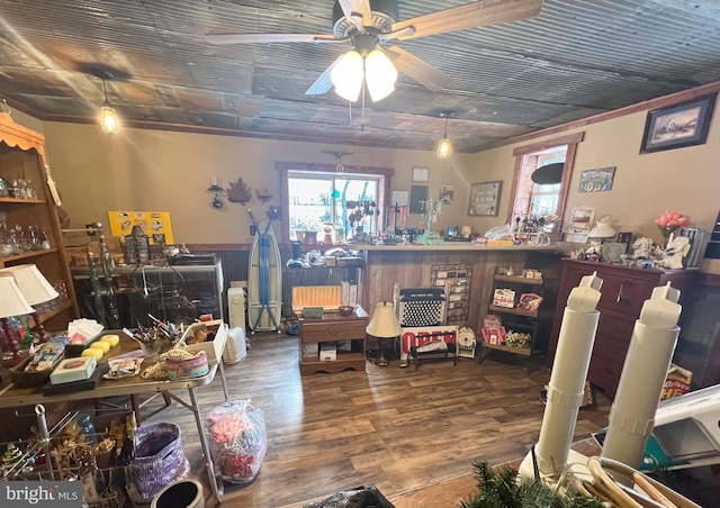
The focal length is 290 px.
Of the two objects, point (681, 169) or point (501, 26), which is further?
point (681, 169)

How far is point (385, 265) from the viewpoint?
116 inches

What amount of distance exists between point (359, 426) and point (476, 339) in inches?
73.6

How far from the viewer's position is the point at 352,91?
1.40m

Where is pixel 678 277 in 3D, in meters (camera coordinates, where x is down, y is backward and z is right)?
(0.17, -2.15, 2.36)

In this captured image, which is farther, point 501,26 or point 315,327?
point 315,327

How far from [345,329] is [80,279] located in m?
2.66

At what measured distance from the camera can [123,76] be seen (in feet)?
7.46

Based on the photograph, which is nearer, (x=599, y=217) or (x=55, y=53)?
(x=55, y=53)

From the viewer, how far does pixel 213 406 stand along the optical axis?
2258 mm

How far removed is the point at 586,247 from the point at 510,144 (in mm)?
1749

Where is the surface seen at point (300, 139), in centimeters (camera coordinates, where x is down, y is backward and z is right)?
(-157, -398, -81)

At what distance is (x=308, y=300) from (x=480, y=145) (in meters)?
3.39

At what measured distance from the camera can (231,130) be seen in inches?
146

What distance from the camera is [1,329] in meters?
1.51

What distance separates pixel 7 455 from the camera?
1.27m

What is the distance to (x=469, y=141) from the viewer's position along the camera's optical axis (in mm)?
4125

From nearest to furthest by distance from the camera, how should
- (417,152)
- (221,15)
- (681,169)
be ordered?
(221,15) < (681,169) < (417,152)

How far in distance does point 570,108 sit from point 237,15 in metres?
2.89

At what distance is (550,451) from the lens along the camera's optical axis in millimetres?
656

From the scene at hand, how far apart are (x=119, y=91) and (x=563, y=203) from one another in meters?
4.48

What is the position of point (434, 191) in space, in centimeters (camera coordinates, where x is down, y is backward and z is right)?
(-101, -468, 121)

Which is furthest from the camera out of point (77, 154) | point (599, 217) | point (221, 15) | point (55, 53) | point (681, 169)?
point (77, 154)
